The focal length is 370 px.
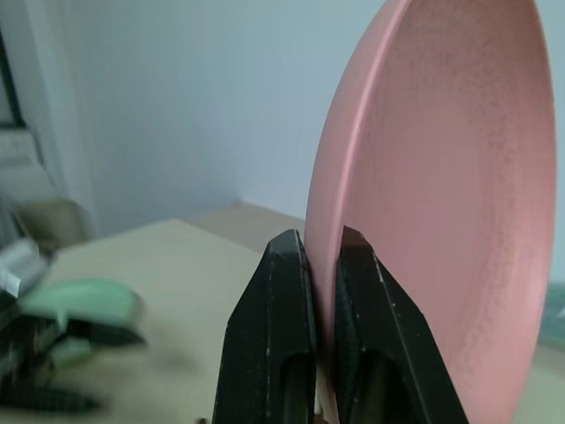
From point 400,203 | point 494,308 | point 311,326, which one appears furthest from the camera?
point 494,308

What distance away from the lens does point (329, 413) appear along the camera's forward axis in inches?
2.75

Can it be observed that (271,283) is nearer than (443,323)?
Yes

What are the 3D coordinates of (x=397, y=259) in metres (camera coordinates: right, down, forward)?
(0.043, 0.018, 0.136)

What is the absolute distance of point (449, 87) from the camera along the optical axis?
0.140 m

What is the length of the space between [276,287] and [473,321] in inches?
5.76

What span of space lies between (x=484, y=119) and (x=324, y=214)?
12.8cm

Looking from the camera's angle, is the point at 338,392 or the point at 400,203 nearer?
the point at 338,392

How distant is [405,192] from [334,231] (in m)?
0.070

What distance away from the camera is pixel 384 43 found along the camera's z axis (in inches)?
2.78

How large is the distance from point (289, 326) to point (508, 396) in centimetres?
16.2

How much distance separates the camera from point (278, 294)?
0.210 ft

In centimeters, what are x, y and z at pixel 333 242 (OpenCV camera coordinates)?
(1.0, 0.6, 7.0)

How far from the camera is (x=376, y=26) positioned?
7.9cm

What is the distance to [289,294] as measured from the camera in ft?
0.210

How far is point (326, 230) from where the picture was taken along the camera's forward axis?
71mm

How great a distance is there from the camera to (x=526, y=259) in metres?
0.184

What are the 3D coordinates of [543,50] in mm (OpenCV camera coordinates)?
(109, -68, 154)

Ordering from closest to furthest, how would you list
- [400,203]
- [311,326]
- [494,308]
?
[311,326] < [400,203] < [494,308]

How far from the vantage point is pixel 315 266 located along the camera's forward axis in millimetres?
72

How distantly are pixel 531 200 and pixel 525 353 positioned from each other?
7.5cm
